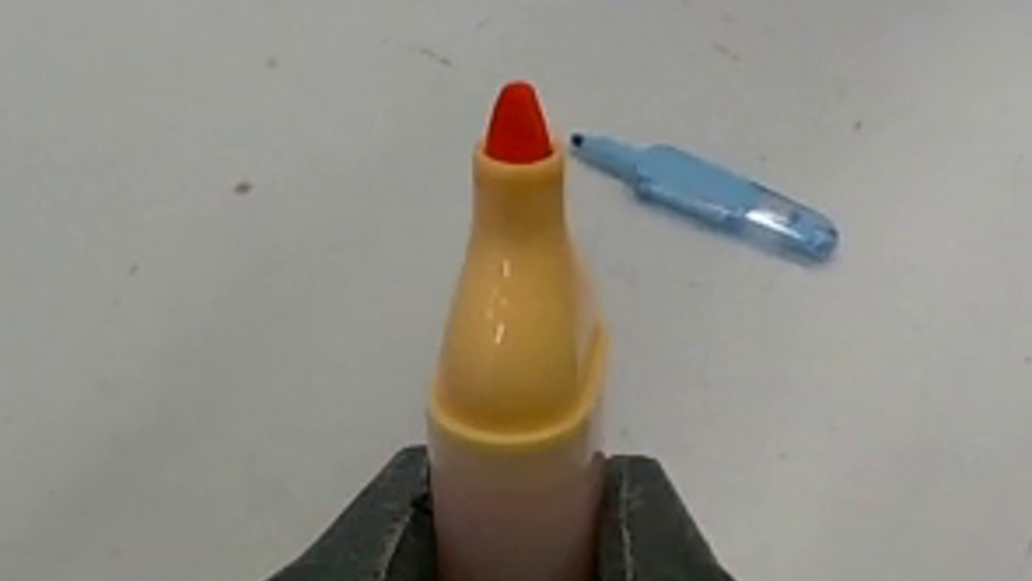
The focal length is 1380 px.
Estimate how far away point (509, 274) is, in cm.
11.3
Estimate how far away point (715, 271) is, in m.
0.55
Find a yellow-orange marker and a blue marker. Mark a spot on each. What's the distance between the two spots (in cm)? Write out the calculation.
Yellow-orange marker: pixel (522, 344), depth ~ 11.4 cm
Blue marker: pixel (662, 176), depth ~ 56.0 cm
Gap across the image ~ 7.5 cm
Depth gap = 56.0 - 11.4 = 44.6 cm
Straight-line distance = sqrt(gap across the image**2 + depth gap**2) = sqrt(7.5**2 + 44.6**2) = 45.2 cm
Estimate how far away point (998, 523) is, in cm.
49.2
